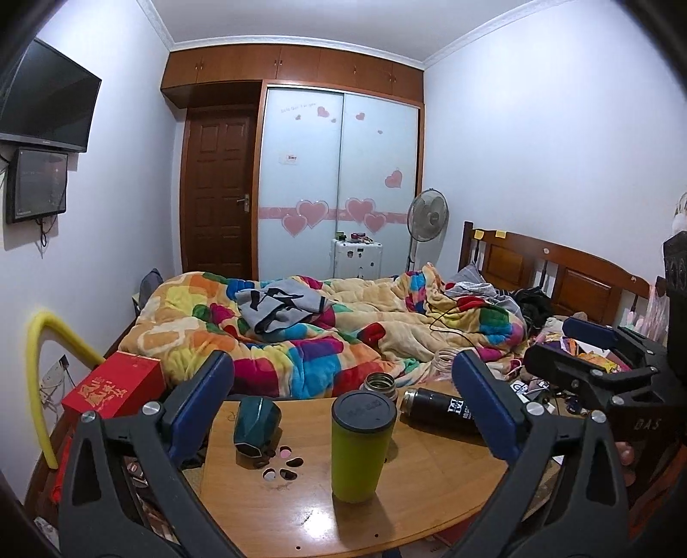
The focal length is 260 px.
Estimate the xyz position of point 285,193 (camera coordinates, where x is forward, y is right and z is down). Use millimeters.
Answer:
(2213, -512, -736)

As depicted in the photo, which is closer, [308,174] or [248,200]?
[308,174]

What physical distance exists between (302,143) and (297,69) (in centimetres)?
76.3

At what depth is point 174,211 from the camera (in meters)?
2.447

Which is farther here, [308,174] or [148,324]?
[308,174]

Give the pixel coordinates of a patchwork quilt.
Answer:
(301, 338)

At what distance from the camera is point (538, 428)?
60mm

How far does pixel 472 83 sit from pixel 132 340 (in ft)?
8.408

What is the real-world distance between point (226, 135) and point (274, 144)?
859mm

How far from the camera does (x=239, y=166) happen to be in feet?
8.348

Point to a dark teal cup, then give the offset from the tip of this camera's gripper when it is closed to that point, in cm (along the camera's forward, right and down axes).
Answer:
(255, 424), offset (21.2, -13.5, 19.1)

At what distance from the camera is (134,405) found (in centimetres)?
38.1

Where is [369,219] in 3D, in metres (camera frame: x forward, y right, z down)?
(2.444, 0.246, -0.548)

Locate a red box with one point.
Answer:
(113,381)

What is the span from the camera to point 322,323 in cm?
96.8

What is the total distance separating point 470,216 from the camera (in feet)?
5.952

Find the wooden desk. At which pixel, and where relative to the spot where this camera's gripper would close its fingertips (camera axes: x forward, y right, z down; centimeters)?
[430,493], offset (14.6, 12.8, 28.5)

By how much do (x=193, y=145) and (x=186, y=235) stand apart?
3.389 ft

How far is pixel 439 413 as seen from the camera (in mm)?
402

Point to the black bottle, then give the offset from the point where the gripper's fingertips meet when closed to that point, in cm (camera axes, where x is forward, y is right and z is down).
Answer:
(442,413), offset (26.9, 17.5, 20.8)

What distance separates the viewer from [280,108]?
196.1 centimetres

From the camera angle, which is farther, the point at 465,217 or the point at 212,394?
the point at 465,217
